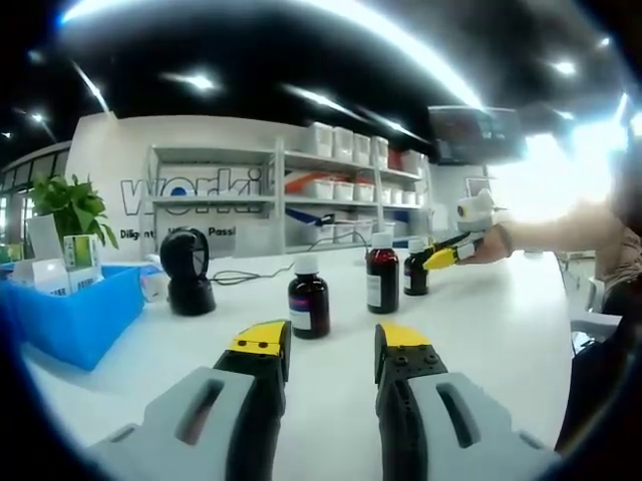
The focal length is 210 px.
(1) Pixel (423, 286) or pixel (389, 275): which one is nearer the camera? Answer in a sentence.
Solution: It looks like pixel (389, 275) is nearer.
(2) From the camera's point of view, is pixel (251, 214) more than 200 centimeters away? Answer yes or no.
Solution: Yes
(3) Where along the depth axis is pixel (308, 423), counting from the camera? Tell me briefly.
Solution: Estimated at 10.6 centimeters.
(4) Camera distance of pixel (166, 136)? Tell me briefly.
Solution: 181.6 centimeters from the camera.
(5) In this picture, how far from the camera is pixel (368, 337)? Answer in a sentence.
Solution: I'd say 23.1 centimeters.
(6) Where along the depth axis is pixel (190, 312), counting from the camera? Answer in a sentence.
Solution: It's 26.3 centimeters away.
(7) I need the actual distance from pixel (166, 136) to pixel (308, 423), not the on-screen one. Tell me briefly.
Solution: Close to 297.3 centimeters.
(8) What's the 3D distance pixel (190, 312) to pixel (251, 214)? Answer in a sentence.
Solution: The distance is about 225.2 centimeters.
